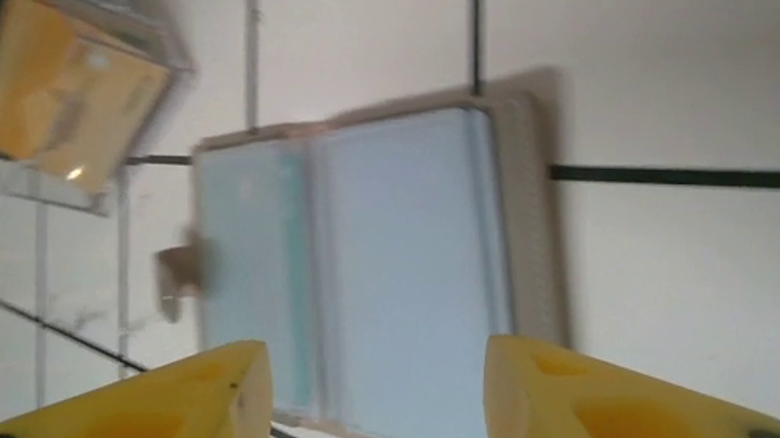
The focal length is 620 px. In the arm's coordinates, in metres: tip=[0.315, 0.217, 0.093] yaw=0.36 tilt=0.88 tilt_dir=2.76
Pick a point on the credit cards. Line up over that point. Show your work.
Credit cards: pixel (33, 55)
Where the gripper would land: (592, 298)
Gap right in the image ≈ -0.205 m
Gap up in the image ≈ 0.086 m
Image right, in the arm's axes = (cos(yaw), sin(yaw)) = (cos(0.36), sin(0.36)) = (0.936, 0.352)
Image up, in the arm's axes = (-sin(yaw), cos(yaw)) = (-0.352, 0.936)
Move = gap right × image right + gap up × image up = -0.205 × (0.936, 0.352) + 0.086 × (-0.352, 0.936) = (-0.222, 0.008) m
New position = tip + move = (0.315, 0.217) + (-0.222, 0.008) = (0.093, 0.225) m
Length of the move = √((-0.222)² + 0.008²) = 0.222 m
Already lined up (within 0.02 m)? 0.222 ≥ 0.02, so no
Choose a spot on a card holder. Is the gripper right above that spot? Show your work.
Card holder: pixel (380, 268)
Where the gripper would land: (592, 298)
Gap right in the image ≈ -0.061 m
Gap up in the image ≈ 0.005 m
Image right, in the arm's axes = (cos(yaw), sin(yaw)) = (cos(0.36), sin(0.36)) = (0.936, 0.352)
Image up, in the arm's axes = (-sin(yaw), cos(yaw)) = (-0.352, 0.936)
Move = gap right × image right + gap up × image up = -0.061 × (0.936, 0.352) + 0.005 × (-0.352, 0.936) = (-0.059, -0.017) m
New position = tip + move = (0.315, 0.217) + (-0.059, -0.017) = (0.256, 0.200) m
Length of the move = √((-0.059)² + (-0.017)²) = 0.061 m
Lined up (within 0.02 m)? 0.061 ≥ 0.02, so no
